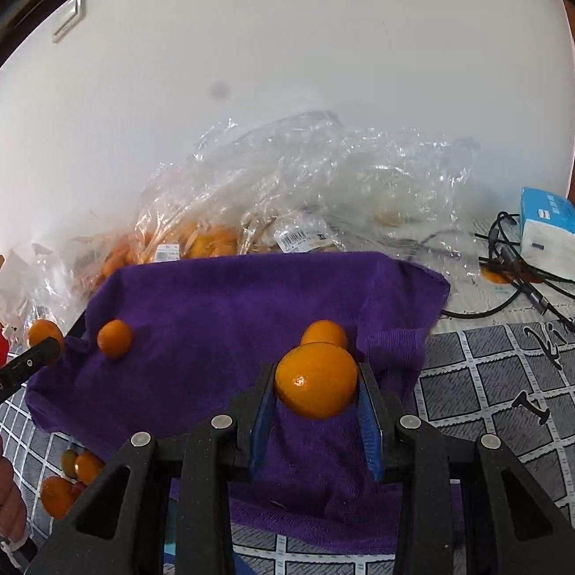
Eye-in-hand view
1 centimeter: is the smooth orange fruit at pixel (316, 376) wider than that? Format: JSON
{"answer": true}
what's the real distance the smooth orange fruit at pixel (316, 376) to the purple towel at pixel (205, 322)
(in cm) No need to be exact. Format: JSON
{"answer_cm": 18}
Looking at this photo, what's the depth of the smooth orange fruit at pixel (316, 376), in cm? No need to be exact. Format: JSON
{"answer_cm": 10}
